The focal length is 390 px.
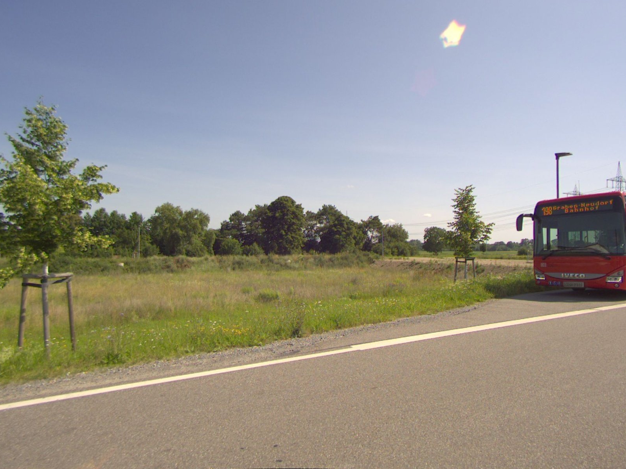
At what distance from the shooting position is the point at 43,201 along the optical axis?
6.04 meters

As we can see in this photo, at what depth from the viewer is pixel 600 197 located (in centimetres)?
1172

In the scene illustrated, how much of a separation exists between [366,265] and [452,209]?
134 ft

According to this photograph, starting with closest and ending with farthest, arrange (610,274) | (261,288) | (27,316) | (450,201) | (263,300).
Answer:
(610,274) < (450,201) < (27,316) < (263,300) < (261,288)

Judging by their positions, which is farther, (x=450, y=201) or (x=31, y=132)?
(x=450, y=201)

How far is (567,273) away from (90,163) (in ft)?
42.5

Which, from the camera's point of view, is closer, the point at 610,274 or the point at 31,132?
the point at 31,132

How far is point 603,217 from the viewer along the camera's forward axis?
38.0 ft

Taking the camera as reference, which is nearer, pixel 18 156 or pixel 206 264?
pixel 18 156

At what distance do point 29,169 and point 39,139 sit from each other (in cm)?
88

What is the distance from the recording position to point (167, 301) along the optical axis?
22.0m

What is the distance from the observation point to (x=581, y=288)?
13.3m

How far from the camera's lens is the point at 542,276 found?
41.7 feet

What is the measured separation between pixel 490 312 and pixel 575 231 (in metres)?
7.24

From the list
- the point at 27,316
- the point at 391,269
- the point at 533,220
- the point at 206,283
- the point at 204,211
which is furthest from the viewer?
the point at 204,211

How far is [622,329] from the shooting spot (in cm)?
679

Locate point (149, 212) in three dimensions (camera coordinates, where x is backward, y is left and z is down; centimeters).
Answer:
(-7096, 3075, -394)

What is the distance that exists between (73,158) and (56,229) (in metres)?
1.25

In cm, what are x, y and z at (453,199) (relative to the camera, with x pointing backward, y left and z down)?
(-1643, -584, -137)

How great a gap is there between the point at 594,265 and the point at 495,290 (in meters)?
2.68

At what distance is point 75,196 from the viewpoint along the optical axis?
5.92 meters

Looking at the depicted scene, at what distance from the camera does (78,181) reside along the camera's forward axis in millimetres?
5708

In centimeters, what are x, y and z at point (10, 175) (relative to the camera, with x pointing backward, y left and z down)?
(-571, 466, -87)
